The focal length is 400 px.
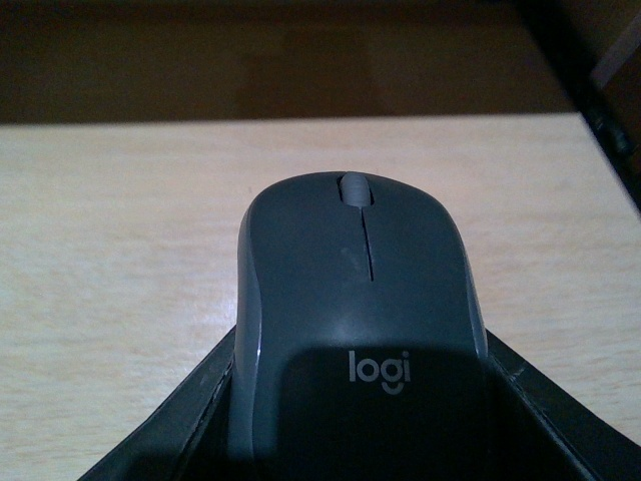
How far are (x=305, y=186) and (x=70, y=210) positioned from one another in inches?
4.28

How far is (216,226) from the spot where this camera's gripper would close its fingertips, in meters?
0.078

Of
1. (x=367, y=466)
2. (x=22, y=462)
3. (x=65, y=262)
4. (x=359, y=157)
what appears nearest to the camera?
(x=367, y=466)

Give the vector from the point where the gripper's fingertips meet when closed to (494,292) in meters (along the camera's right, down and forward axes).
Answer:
(0.055, -0.006, 0.043)

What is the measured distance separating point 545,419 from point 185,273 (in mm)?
117

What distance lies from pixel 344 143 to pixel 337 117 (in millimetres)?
18

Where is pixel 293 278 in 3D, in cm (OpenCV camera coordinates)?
(-0.6, 0.7, 8.5)

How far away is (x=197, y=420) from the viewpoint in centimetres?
6.6

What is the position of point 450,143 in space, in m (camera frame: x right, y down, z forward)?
(0.060, -0.047, 0.184)

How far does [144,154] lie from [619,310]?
0.197 m

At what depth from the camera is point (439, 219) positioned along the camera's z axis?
0.102 meters

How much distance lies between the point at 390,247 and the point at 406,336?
0.86 inches

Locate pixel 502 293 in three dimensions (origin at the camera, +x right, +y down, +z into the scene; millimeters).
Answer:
(65, 17, 143)

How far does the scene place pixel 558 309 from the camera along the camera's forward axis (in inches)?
5.52

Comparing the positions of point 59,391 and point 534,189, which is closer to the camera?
point 59,391

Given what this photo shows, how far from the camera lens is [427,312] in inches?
3.22

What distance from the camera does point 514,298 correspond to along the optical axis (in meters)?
0.142

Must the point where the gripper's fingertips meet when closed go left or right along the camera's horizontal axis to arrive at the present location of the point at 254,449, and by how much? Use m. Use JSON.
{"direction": "left", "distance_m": 0.019}

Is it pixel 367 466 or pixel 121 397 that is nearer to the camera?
pixel 367 466

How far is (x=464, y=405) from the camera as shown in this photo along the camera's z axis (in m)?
0.074

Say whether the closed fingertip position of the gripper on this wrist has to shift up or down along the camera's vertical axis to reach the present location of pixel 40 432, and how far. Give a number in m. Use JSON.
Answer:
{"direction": "down", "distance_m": 0.031}

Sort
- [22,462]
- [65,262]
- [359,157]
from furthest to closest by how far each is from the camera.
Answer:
[359,157]
[65,262]
[22,462]

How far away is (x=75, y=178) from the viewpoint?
166 mm

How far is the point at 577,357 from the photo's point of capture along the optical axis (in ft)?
0.430

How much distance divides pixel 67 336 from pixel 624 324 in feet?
0.619

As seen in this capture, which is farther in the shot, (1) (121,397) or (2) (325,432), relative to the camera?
(1) (121,397)

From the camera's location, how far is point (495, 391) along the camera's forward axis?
8.1 cm
